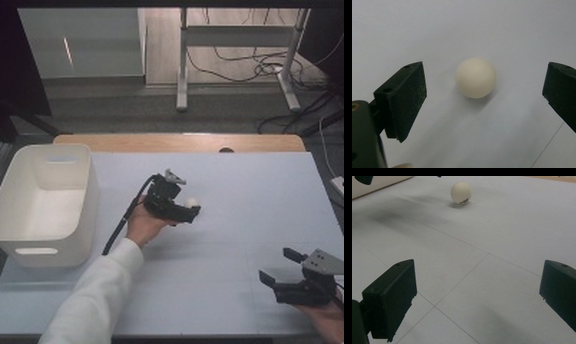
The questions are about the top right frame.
closer one? the spot at pixel [548, 148] / the spot at pixel [376, 23] The spot at pixel [548, 148]
Between the spot at pixel [364, 22] and the white ball @ [476, 78], what's the distance (centimetres)? 17 centimeters
Say whether the spot at pixel [368, 37] sits closer to the lens than the white ball @ [476, 78] does. Reply YES or NO. NO
depth check: the spot at pixel [364, 22] vs the spot at pixel [388, 161], which is farther The spot at pixel [364, 22]
How far from the camera would you say the spot at pixel [560, 8] is (centimetres)? 23 centimeters
